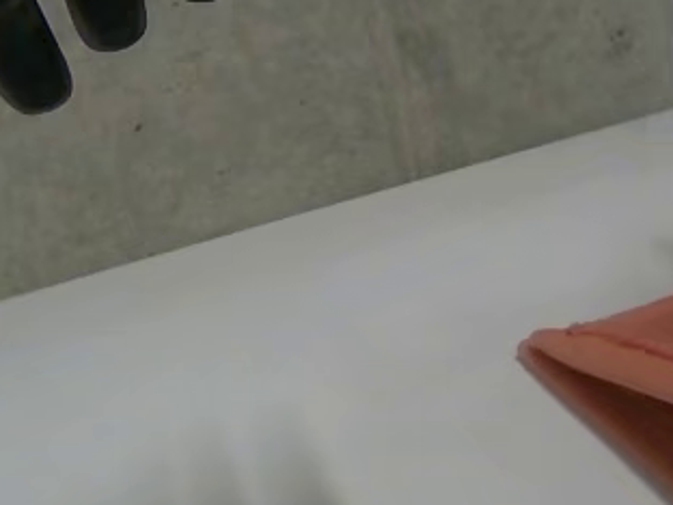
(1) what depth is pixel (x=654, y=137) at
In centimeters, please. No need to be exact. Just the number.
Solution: 70
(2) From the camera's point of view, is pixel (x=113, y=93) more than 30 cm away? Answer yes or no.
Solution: Yes
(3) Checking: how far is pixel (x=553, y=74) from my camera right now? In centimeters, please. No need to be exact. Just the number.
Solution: 74
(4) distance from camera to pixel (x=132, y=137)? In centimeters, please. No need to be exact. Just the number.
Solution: 67
